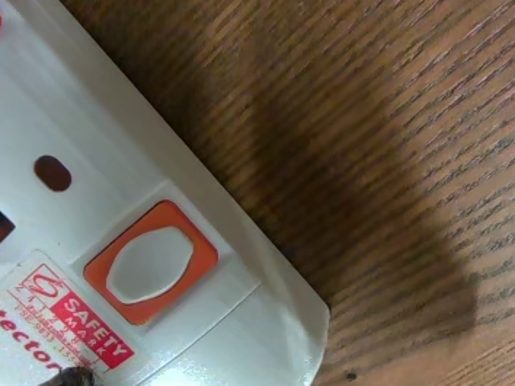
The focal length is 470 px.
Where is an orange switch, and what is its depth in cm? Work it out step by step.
Position in the image: (150, 265)
Opposite edges: (110, 302), (194, 226)
Size in pixels = √((194 - 110)² + (302 - 226)²) = 113 px
Actual size ≈ 2.3 cm
Depth = focal length · actual size / size in pixels = 470 · 2.3 / 113 = 9.6 cm
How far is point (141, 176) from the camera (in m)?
0.089
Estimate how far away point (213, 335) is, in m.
0.098
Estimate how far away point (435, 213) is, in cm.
10.8
